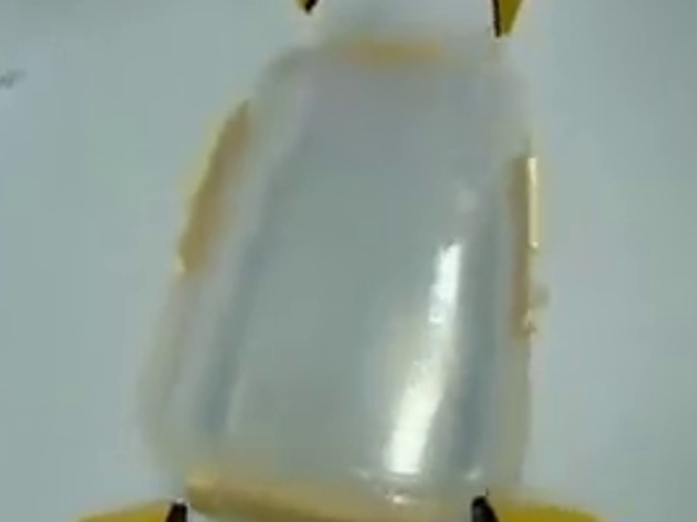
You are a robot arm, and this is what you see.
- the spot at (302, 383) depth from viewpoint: 21.9 centimeters
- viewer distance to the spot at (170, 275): 24.5 centimeters
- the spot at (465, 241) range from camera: 25.0 centimeters
